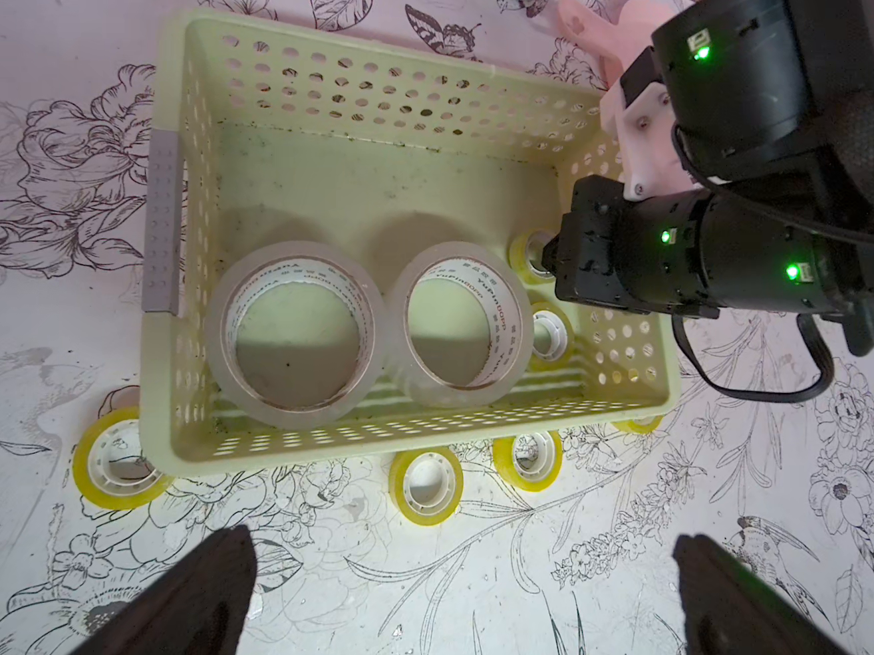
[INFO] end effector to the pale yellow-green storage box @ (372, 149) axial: 11.1 in
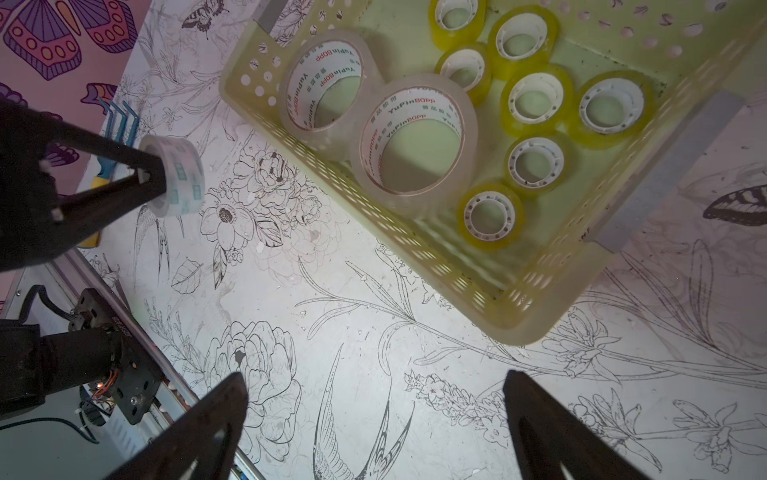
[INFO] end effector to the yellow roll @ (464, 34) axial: 8.6 in
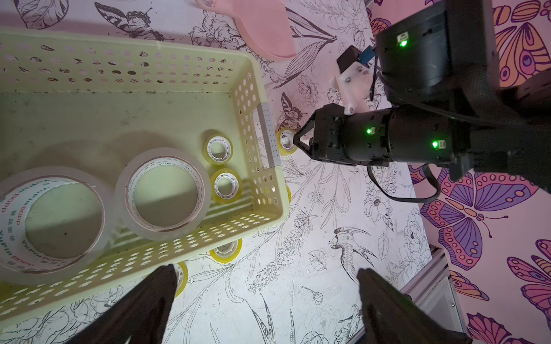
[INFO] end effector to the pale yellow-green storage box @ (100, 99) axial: 7.5 in
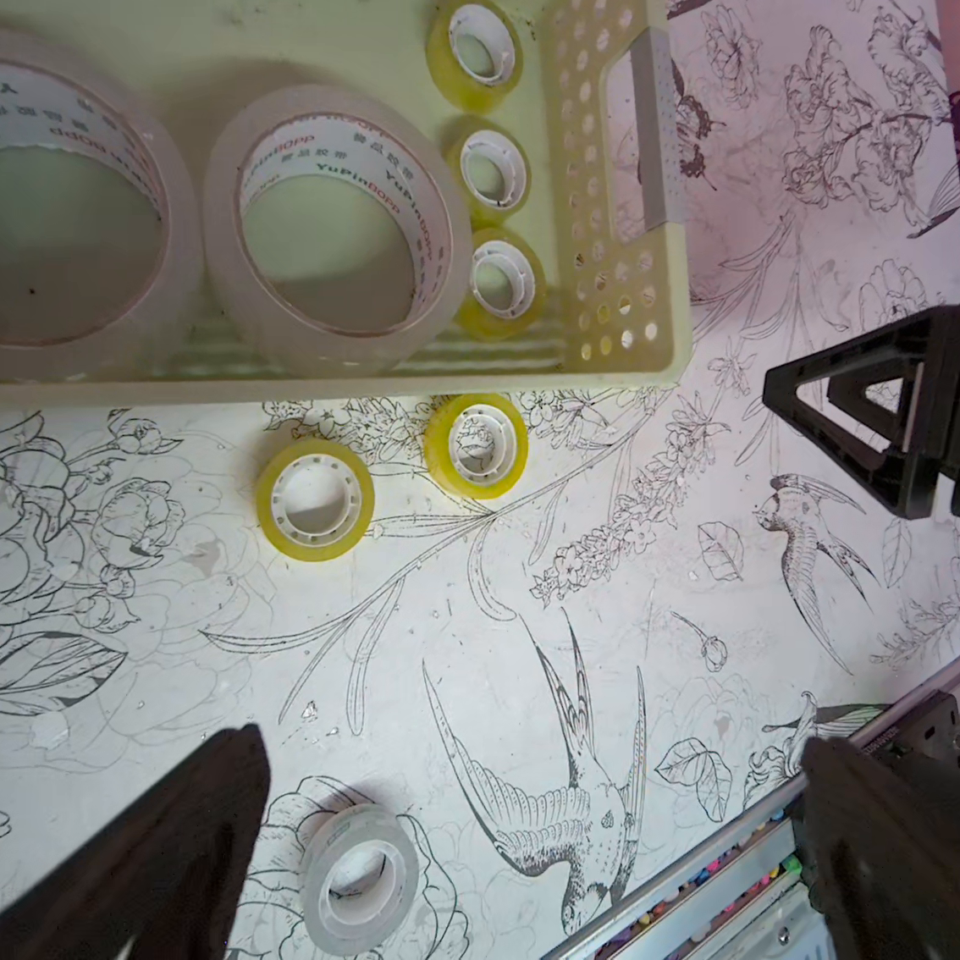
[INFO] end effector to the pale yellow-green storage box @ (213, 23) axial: 8.8 in
